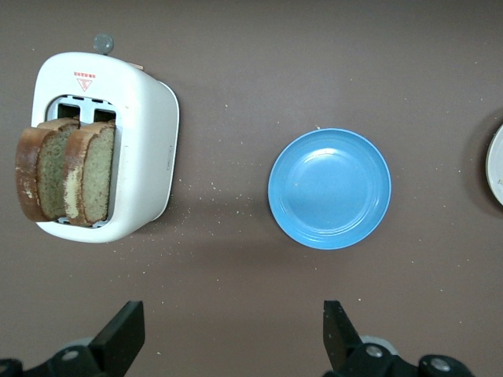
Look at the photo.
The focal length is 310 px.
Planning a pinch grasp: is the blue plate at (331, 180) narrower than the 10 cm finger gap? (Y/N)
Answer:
N
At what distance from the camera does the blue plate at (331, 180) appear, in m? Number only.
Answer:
0.508
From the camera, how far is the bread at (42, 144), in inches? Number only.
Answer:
11.3
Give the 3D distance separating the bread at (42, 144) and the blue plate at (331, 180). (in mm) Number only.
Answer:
397
